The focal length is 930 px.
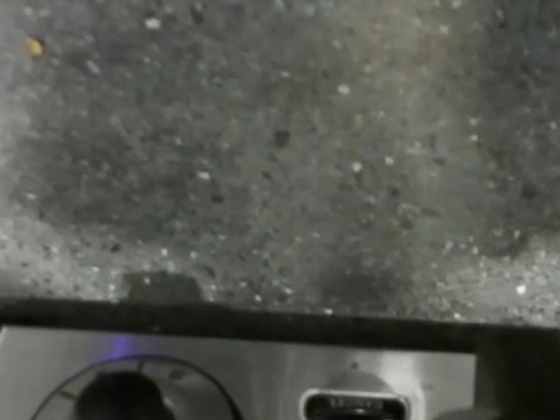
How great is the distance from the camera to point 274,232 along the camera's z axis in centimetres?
22.3

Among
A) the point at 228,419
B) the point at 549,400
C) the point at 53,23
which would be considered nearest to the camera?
the point at 549,400

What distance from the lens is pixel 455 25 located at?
0.584 ft

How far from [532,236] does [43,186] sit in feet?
0.376

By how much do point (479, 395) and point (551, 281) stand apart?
0.083m

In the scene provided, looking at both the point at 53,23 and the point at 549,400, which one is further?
the point at 53,23

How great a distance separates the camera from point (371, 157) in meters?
0.203

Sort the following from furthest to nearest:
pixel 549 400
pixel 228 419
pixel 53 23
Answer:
pixel 228 419 > pixel 53 23 > pixel 549 400

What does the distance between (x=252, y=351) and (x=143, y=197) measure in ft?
0.158

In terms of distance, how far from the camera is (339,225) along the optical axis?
219mm

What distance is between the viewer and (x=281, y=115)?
19.8 cm

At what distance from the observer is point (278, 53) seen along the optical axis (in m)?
0.186

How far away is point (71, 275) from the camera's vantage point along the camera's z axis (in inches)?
9.46

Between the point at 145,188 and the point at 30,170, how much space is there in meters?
0.026

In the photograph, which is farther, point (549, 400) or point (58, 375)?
point (58, 375)

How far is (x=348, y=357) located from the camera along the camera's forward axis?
0.233 meters

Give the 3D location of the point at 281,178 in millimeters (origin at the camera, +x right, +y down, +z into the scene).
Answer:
(1, -7, 211)

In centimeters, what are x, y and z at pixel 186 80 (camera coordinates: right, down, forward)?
(-1.9, -2.6, 19.3)

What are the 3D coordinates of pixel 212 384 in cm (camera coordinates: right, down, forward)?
(-1.6, 4.1, 21.4)

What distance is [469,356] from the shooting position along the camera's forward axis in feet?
0.768

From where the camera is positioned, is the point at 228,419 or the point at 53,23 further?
the point at 228,419

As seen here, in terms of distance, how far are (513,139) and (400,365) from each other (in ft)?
0.223

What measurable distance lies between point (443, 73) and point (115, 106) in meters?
0.069
